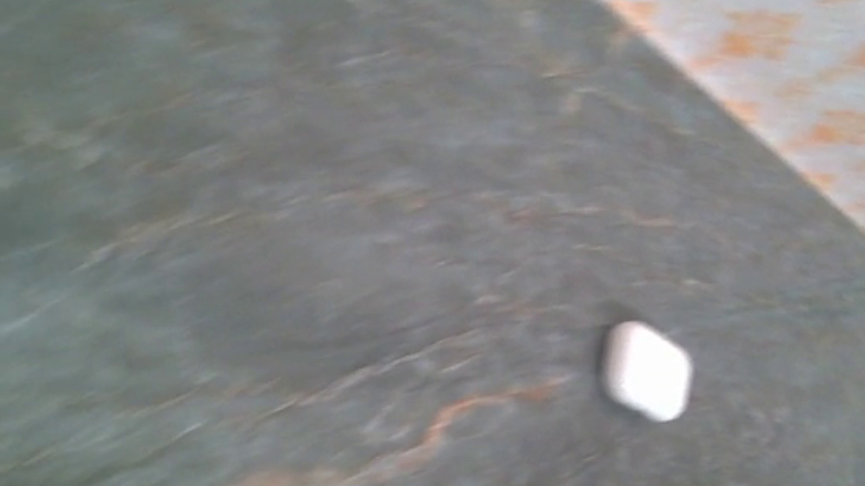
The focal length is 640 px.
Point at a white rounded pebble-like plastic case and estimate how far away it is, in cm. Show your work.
Location: (647, 372)
Edges: (630, 406), (663, 336)
Apparent size = sqrt((663 - 630)^2 + (406 - 336)^2) = 77 px
Real size ≈ 4.3 cm
Depth = focal length * real size / apparent size = 640 * 4.3 / 77 = 35.7 cm
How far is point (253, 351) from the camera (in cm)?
22.6
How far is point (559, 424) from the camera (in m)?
0.318
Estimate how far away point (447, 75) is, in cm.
30.3
